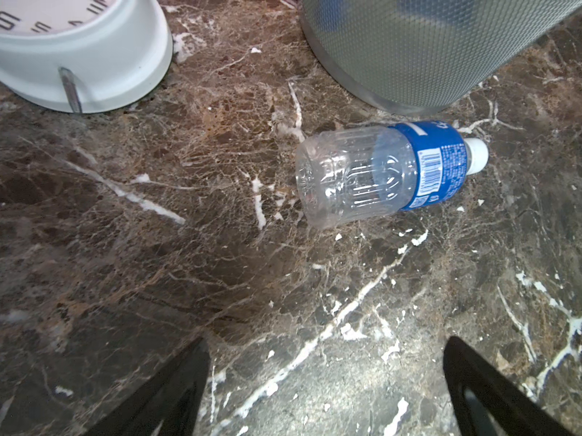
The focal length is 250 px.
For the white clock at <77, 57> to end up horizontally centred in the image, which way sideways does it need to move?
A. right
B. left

A

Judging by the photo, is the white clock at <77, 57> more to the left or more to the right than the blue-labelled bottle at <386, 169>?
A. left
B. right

A

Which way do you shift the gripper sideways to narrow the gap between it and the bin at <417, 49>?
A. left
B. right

B

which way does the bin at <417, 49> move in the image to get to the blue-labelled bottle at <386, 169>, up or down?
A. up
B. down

B

